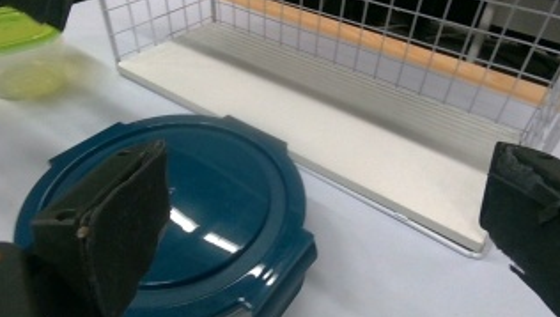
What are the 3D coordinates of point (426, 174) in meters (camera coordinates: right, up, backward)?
(0.117, -0.013, -0.305)

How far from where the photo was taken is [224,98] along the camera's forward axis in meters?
0.377

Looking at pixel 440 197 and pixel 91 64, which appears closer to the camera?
pixel 440 197

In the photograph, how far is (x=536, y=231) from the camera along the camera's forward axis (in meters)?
0.073

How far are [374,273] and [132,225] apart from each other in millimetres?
211

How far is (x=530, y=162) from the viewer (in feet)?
0.253

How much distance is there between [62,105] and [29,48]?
0.059 m

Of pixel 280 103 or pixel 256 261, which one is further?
pixel 280 103

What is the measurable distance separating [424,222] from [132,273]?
240mm

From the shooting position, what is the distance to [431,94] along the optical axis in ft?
1.349

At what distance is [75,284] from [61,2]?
0.759 feet

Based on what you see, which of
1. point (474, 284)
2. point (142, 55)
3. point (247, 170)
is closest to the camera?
point (247, 170)

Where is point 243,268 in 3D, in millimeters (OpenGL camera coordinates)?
(-16, -50, -178)

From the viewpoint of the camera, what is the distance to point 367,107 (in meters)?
0.372

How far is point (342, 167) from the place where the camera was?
309 mm

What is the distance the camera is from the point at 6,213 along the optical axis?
11.02 inches

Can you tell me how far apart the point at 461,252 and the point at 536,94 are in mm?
271

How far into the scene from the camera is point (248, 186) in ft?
0.701

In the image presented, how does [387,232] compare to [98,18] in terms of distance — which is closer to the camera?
[387,232]

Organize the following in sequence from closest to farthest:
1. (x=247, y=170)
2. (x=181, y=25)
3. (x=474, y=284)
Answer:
(x=247, y=170) → (x=474, y=284) → (x=181, y=25)

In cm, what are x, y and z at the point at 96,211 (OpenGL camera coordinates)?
(-2.9, -0.8, -6.1)

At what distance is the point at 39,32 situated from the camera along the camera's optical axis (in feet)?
1.238

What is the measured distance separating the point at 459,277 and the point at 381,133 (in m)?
0.136
